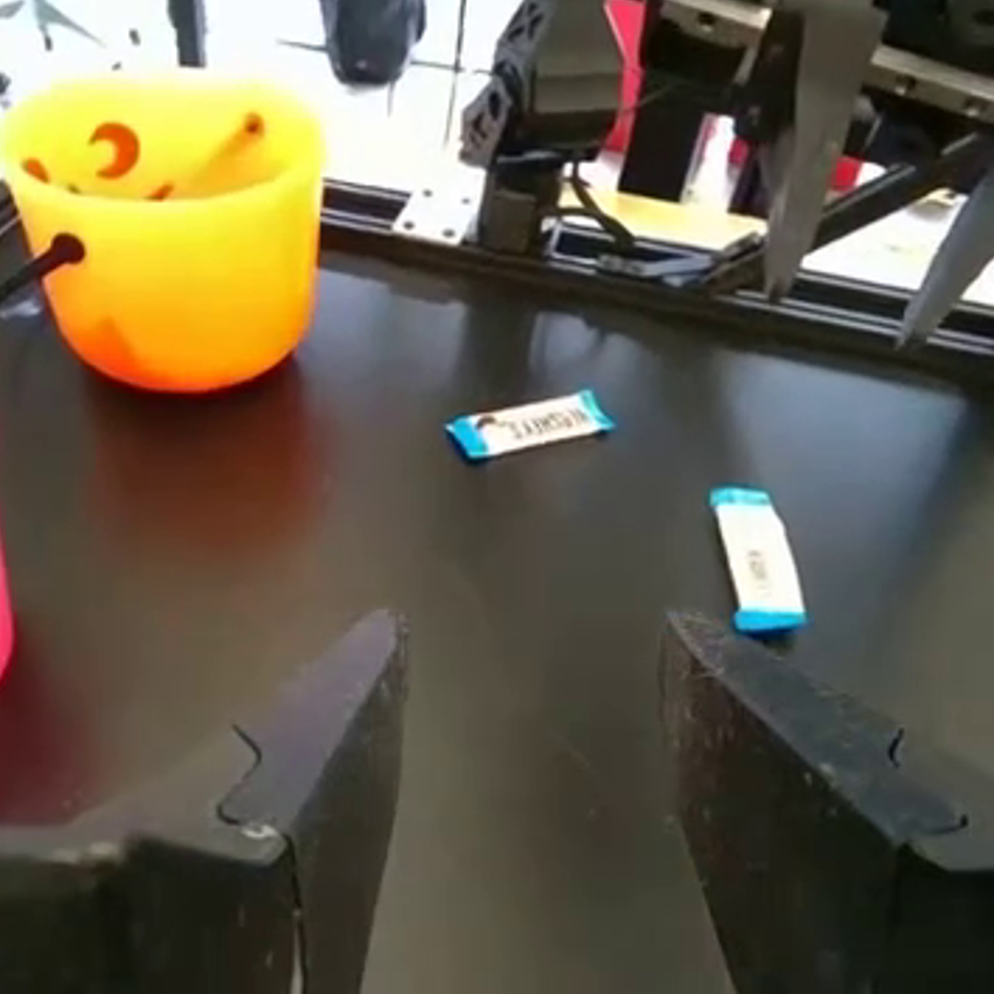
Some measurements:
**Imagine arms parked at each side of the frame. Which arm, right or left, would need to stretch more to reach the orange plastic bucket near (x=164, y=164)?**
right

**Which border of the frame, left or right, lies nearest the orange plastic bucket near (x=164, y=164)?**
left

